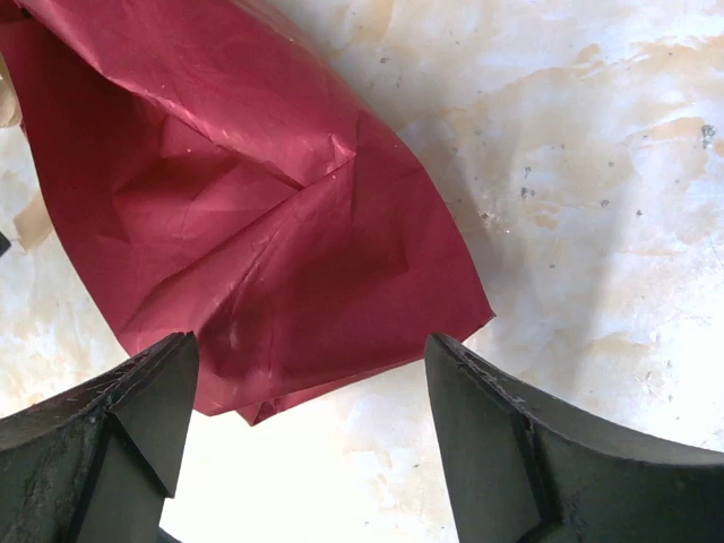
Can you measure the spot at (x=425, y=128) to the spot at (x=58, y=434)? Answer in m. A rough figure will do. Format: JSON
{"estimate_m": 0.16}
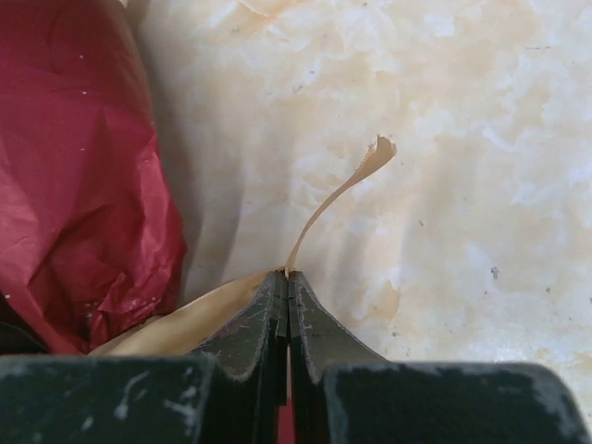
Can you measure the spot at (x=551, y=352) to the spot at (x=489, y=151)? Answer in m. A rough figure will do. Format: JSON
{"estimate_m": 0.11}
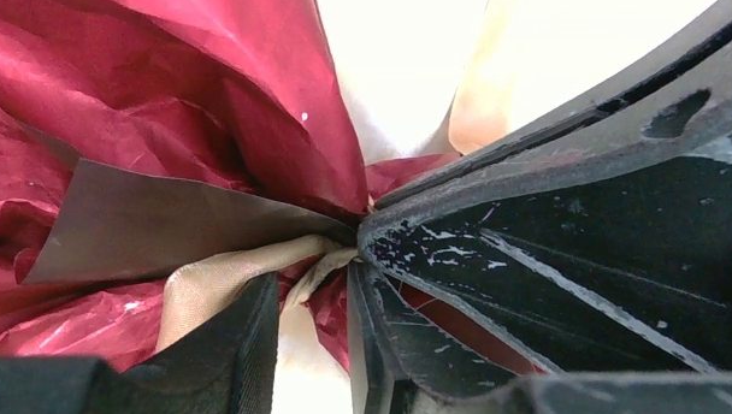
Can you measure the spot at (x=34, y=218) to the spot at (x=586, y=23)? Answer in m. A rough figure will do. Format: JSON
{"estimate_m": 0.24}
